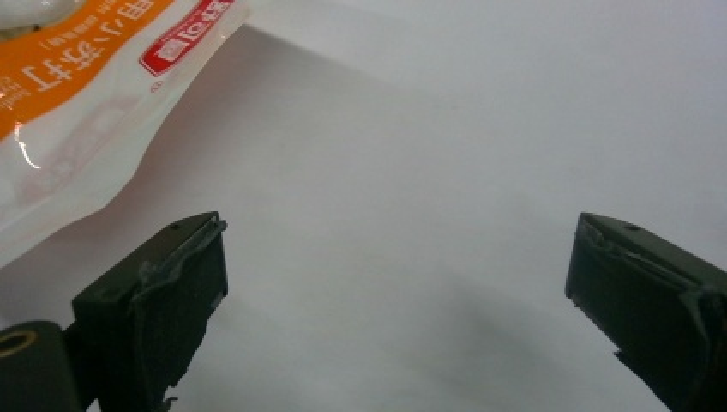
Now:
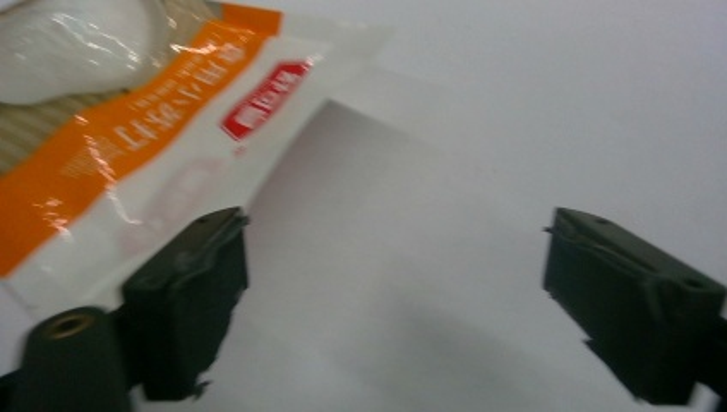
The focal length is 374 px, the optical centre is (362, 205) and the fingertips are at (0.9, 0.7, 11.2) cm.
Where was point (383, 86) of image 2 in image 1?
[333, 18]
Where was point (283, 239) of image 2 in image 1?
[221, 187]
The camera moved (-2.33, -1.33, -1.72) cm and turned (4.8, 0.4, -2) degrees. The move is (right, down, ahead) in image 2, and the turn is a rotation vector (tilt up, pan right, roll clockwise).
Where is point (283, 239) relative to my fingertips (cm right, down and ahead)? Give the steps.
Match in image 1: (221, 187)
Lens distortion: small
Corrected for the turn = (221, 187) rotated by (-4.8, -0.4, 2) degrees = (218, 213)
Parallax in x = 218 - 283 = -65 px
Pixels from centre = 218 - 362 = -144 px
Depth = (focal length * move right - pixels from centre * move ahead) / parallax = (374 * (-2.33) - (-144) * (-1.72)) / (-65) = (-871.42 - 247.68) / (-65) = -1119.1 / (-65) = 17.2 cm
Right of the camera = (x - centre x) * depth / focal length = (283 - 362) * 17.2 / 374 = -3.6 cm
Down from the camera = (y - centre y) * depth / focal length = (239 - 205) * 17.2 / 374 = 1.6 cm
From the fingertips = (right, down, depth) - fingertips = (-3.6, 1.6, 17.2) - (0.9, 0.7, 11.2) = (-4.5, 0.9, 6.0) cm
If I closed now, would that point be between the fingertips? no
